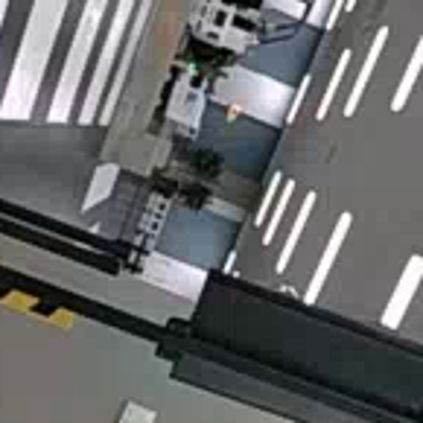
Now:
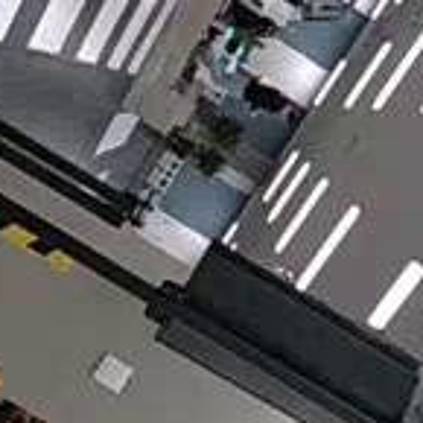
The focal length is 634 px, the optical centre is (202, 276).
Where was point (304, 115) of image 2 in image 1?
[280, 134]
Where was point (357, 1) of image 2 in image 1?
[309, 16]
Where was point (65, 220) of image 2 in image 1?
[63, 277]
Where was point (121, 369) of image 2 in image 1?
[143, 414]
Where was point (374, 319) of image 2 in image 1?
[387, 320]
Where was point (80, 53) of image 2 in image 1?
[50, 115]
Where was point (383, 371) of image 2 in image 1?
[403, 368]
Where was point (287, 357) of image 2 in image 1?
[304, 371]
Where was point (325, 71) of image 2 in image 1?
[291, 88]
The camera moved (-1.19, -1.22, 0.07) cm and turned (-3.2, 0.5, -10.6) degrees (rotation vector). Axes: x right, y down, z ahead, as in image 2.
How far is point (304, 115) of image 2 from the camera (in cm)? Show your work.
In image 1: (280, 134)
Lens distortion: small
With the camera's turn undone = (280, 134) rotated by (3.2, -0.5, 10.6) degrees = (304, 113)
Disparity in y = 113 − 115 = -2 px, too small to triangulate
Depth ≈ 1118.6 cm
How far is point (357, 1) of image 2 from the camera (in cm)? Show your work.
In image 1: (309, 16)
Lens distortion: small
With the camera's turn undone = (309, 16) rotated by (3.2, -0.5, 10.6) degrees = (356, -1)
Disparity in y = -1 − 1 = -2 px, too small to triangulate
Depth ≈ 1028.2 cm
